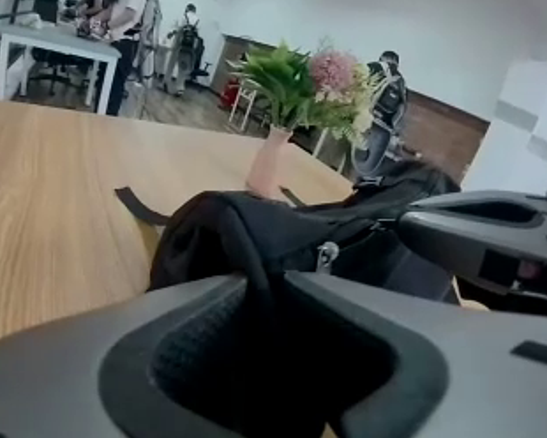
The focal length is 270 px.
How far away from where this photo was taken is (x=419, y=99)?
101.60 inches

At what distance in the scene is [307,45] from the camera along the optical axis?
330.1cm

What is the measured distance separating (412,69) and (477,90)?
2.494ft

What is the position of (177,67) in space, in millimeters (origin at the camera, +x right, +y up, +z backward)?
(-1733, 2621, -4025)

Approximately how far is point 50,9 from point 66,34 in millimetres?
1231

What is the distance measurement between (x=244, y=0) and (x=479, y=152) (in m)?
4.706

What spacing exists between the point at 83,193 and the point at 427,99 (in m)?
3.210

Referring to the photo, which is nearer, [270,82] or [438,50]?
[270,82]

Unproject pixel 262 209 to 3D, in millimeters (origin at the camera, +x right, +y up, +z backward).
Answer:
(-6, 5, -131)

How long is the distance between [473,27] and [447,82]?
675 mm

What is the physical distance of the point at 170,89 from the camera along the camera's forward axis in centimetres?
414.9

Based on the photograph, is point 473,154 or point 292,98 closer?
point 292,98

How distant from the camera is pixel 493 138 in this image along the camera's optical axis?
6.795ft

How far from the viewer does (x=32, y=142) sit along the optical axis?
323 millimetres

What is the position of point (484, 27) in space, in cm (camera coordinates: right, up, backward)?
(224.9, 179.9, -186.9)

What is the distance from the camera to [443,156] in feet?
8.405

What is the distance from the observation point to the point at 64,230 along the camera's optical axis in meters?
0.245

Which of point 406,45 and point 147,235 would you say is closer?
point 147,235

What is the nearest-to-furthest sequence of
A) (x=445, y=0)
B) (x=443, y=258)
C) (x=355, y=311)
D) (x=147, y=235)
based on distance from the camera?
1. (x=355, y=311)
2. (x=443, y=258)
3. (x=147, y=235)
4. (x=445, y=0)

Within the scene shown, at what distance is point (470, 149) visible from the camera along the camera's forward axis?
7.749ft

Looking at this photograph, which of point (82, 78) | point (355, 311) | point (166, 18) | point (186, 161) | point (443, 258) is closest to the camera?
point (355, 311)

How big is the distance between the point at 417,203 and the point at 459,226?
0.122 feet

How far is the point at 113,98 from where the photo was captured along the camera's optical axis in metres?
1.755
